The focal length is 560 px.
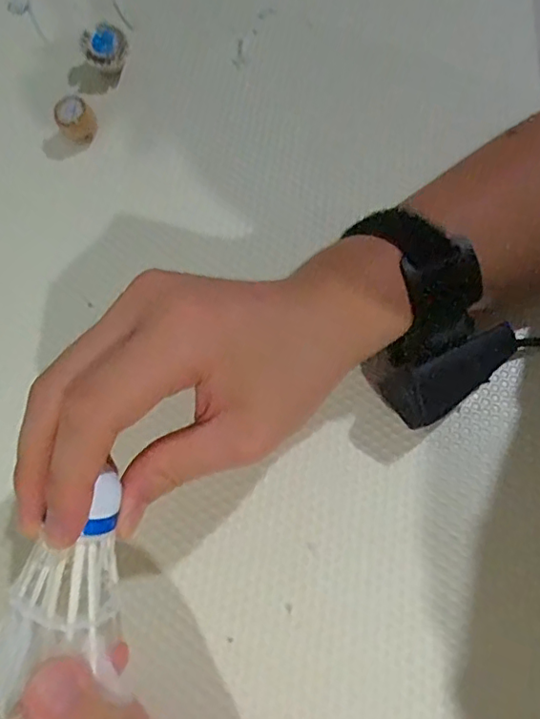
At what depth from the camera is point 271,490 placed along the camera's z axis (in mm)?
297

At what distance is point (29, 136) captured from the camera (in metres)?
0.387

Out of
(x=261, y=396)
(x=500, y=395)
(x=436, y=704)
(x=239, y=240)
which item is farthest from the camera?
(x=239, y=240)

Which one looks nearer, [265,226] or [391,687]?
[391,687]

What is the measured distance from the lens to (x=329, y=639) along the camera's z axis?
270 mm

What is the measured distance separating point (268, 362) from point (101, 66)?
0.980 ft

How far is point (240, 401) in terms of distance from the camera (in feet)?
0.707

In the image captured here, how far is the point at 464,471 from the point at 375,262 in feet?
0.409

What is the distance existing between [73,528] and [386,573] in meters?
0.162

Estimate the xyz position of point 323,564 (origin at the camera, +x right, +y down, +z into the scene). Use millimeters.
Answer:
(27, 102, 283)

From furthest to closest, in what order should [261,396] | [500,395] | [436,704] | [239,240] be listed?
[239,240] → [500,395] → [436,704] → [261,396]

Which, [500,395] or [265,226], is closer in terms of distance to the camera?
[500,395]

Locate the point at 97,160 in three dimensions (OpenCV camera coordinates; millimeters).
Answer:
(-116, -134, 380)

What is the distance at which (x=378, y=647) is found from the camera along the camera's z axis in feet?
0.880

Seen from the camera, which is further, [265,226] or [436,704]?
[265,226]

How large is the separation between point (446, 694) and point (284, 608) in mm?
83

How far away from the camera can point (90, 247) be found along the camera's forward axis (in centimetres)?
35.3

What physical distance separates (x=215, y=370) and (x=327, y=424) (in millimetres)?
123

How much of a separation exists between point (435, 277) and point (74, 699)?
9.03 inches

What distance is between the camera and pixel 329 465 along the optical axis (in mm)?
303

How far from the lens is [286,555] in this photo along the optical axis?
28.4 centimetres

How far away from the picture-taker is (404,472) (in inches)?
11.84

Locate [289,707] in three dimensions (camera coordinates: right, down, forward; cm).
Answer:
(0.9, 15.9, 25.7)
